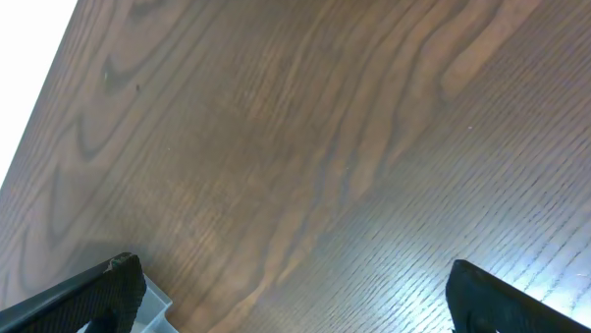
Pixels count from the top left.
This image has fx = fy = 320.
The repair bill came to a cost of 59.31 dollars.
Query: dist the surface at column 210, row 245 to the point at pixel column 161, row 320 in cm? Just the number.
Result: 11.7
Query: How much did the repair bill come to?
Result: The repair bill came to 59.31 dollars.
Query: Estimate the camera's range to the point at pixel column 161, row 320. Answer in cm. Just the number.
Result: 35.6
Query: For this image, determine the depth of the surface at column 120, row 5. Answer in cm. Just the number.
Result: 31.1
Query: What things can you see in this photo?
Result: There is a brown wood-grain surface, two black gripper fingers, part of a pale grey object with a corner, and a plain white area.
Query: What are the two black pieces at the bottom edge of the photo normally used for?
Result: They are normally used for gripping and picking things up.
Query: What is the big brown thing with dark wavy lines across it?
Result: It is a wood-grain surface, like a tabletop.
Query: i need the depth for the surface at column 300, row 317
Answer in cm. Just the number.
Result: 30.9
